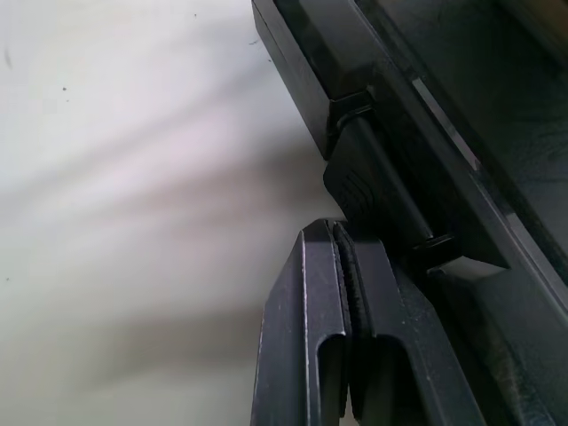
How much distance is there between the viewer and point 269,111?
12.2 centimetres

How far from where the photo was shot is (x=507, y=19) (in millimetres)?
83

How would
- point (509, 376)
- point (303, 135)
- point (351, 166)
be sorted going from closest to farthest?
point (509, 376) → point (351, 166) → point (303, 135)

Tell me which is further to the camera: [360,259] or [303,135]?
[303,135]

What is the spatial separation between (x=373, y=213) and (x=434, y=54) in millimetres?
38

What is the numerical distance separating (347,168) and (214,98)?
0.206 feet

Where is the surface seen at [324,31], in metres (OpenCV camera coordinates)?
(0.011, -0.044, 0.084)

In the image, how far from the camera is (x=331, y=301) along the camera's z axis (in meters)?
0.062

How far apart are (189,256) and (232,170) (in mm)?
31

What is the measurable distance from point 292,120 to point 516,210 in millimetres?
76

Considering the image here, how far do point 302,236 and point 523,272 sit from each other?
0.041 metres

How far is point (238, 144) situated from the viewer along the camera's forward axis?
118 millimetres

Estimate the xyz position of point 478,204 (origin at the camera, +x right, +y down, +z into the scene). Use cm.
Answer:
(3.7, -0.1, 6.5)

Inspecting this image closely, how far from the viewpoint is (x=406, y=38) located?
7.9 centimetres

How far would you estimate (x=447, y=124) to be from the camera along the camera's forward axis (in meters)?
0.070

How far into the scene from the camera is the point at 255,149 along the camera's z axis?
4.59 inches

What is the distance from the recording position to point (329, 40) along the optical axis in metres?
0.083

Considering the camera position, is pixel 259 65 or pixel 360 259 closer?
pixel 360 259

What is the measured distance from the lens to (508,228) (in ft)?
0.206

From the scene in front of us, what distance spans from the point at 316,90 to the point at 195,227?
0.053 meters

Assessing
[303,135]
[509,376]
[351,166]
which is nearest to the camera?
[509,376]

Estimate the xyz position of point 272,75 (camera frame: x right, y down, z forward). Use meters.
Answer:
(-0.003, -0.050, 0.128)

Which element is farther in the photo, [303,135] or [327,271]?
[303,135]
